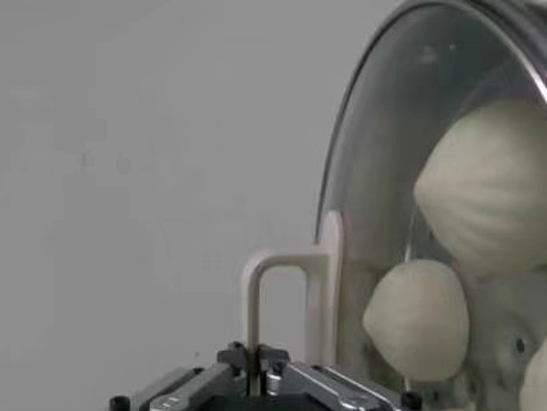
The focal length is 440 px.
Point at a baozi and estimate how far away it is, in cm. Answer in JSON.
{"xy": [496, 185], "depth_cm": 18.0}
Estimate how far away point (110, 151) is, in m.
0.506
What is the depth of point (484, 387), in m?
0.237
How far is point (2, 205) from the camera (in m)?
0.497
